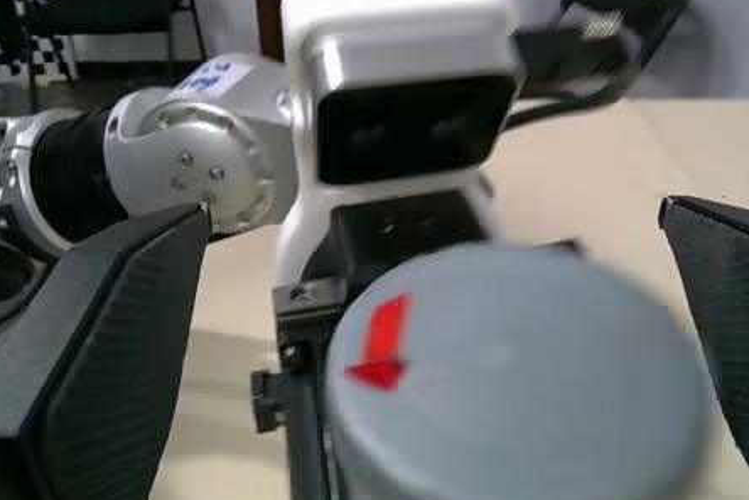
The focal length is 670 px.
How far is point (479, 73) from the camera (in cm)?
12.7
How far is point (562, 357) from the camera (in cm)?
7.8
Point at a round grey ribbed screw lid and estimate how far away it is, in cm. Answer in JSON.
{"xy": [527, 433], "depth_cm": 7.0}
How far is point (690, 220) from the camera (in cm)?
9.2
